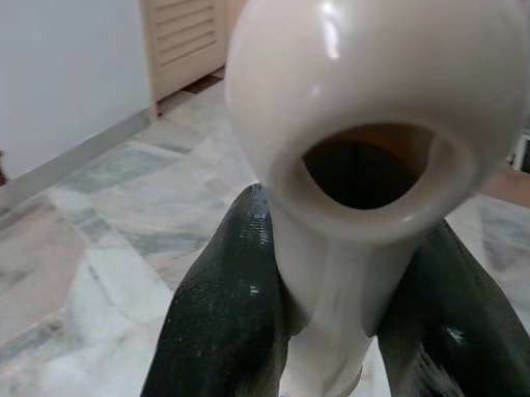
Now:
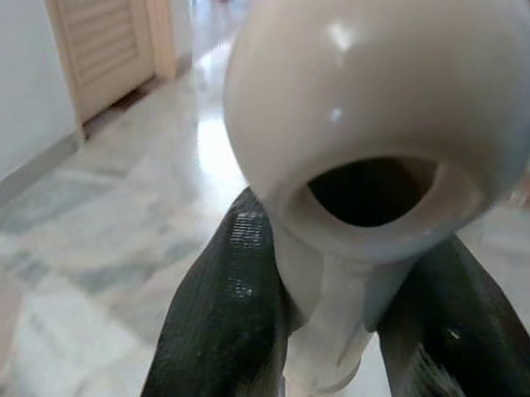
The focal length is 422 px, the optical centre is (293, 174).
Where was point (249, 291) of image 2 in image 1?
on the gripper
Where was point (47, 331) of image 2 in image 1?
[101, 281]
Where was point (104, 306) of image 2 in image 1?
[153, 268]
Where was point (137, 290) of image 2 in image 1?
[185, 258]
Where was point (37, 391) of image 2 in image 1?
[86, 333]
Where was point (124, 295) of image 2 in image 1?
[173, 261]
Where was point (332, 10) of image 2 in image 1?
moved
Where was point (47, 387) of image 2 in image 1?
[95, 331]
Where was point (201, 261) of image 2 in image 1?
on the gripper
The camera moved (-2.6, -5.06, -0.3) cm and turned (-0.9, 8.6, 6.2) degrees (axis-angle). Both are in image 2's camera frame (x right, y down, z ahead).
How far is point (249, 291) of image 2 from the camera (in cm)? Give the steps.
In image 1: it moves with the camera, so can't triangulate
Depth ≈ 5.9 cm
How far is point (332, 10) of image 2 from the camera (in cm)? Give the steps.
In image 1: it moved, so can't triangulate
Depth ≈ 4.9 cm
